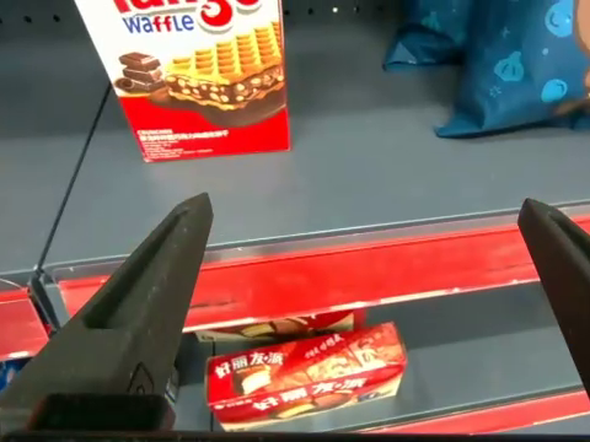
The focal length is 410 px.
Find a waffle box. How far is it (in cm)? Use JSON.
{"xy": [200, 74], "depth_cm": 23.4}
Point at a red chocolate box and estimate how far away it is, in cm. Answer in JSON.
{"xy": [304, 368], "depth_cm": 48.0}
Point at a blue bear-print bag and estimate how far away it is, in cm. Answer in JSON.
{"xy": [575, 62], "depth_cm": 24.6}
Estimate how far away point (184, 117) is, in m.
0.25
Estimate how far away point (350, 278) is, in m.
0.23
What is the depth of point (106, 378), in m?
0.07
